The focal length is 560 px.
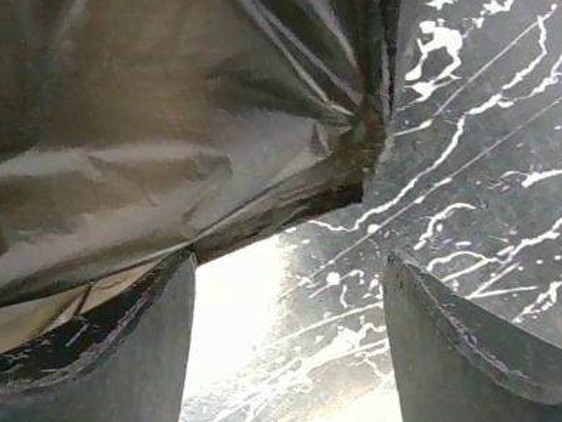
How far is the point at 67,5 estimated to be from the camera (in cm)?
28.0

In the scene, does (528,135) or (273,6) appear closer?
(273,6)

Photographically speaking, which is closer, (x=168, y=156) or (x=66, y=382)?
(x=66, y=382)

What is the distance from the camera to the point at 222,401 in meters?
0.33

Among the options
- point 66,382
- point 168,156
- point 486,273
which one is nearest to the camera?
point 66,382

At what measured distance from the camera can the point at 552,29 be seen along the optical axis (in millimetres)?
301

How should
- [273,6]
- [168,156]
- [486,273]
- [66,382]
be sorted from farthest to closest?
[486,273] > [168,156] > [273,6] > [66,382]

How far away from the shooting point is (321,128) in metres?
0.30

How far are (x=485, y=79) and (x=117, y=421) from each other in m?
0.28

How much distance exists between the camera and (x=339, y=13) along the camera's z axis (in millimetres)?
276

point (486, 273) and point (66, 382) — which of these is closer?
point (66, 382)

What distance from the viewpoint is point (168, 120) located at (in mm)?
294

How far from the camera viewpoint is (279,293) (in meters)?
0.33

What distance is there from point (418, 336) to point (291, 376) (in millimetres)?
236

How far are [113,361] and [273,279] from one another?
0.24 m

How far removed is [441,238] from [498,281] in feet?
0.14

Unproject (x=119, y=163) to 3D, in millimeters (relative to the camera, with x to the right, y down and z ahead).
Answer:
(-85, -25, 296)

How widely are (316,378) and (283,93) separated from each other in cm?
16.4

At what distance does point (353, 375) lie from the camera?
12.90 inches

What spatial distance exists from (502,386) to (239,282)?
26.3 cm

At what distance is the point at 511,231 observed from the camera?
31.3 centimetres

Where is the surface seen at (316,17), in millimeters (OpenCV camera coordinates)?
(18, -96, 276)

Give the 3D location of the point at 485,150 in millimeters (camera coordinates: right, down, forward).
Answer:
(115, -34, 310)
